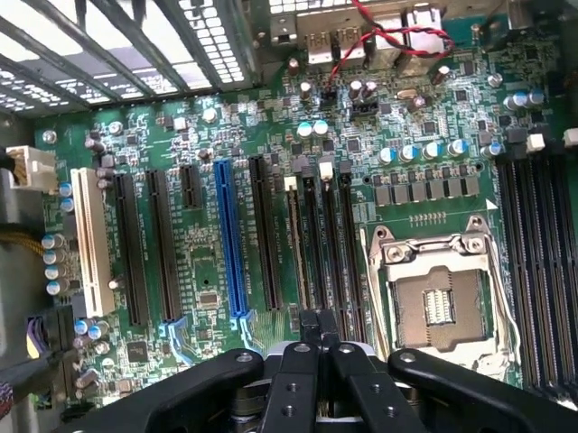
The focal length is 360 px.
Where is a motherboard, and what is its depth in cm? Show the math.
Pixel: (208, 218)
Edge pixels: (46, 222), (501, 202)
Span in the image = √((501 - 46)² + (222 - 202)²) = 455 px
Physical span ≈ 27.4 cm
Distance = focal length × physical span / span in the image = 360 × 27.4 / 455 = 21.7 cm
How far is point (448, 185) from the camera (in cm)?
20.4
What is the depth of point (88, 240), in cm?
20.1
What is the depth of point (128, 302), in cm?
20.5
